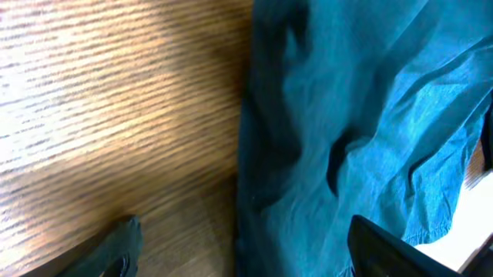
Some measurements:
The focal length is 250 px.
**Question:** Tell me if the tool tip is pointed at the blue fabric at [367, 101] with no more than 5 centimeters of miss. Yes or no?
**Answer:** No.

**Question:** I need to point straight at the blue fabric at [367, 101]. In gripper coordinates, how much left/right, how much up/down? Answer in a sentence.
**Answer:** It's 6.8 centimeters to the right and 3.0 centimeters up in the gripper's frame.

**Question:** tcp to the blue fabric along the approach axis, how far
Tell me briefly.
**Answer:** 6.5 centimeters from the fingertips.

